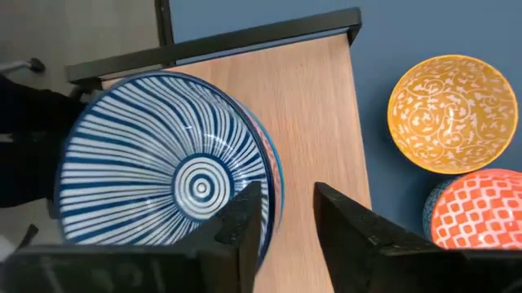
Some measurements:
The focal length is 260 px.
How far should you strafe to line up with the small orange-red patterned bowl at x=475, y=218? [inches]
Right: 9.3in
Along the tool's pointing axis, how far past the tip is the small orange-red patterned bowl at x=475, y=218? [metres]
About 0.159m
